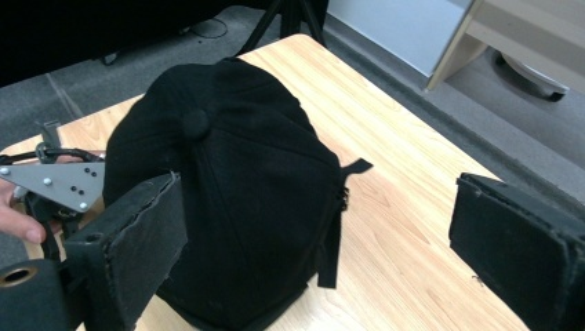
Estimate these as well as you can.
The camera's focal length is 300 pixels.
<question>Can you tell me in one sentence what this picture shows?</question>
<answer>A black cap with a strap rests on a light wooden table between the dark jaws of a gripper, with part of a hand and a metal bracket visible at the left.</answer>
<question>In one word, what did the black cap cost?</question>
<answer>Unknown</answer>
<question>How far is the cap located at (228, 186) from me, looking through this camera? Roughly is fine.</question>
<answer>It's roughly 0.16 m from the lens.</answer>
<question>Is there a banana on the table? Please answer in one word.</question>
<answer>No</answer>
